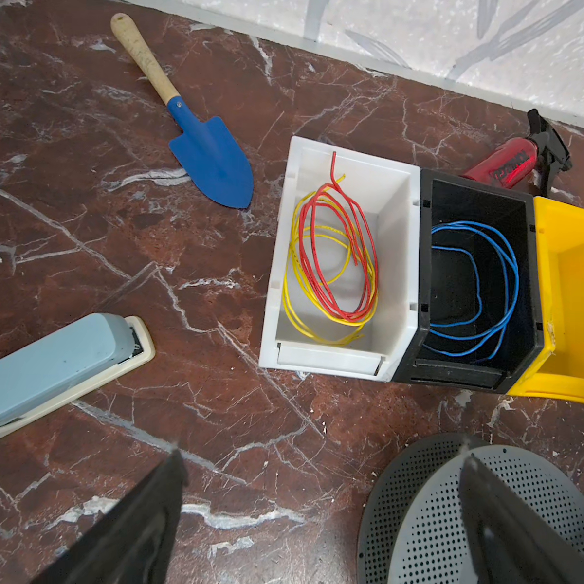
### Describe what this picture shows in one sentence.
A gripper's view of a dark red marble-patterned surface with a trowel, a light blue stapler, a row of white, black and yellow bins, some of them holding coloured wires, a red bottle with a black top, and grey round perforated objects.

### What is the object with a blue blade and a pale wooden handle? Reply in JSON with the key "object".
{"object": "hand trowel"}

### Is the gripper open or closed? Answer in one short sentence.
The gripper is open.

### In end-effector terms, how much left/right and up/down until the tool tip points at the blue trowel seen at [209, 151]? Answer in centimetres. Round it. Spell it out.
eleven centimetres to the left, six centimetres up

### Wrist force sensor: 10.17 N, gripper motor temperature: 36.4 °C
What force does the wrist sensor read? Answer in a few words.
10.17 N

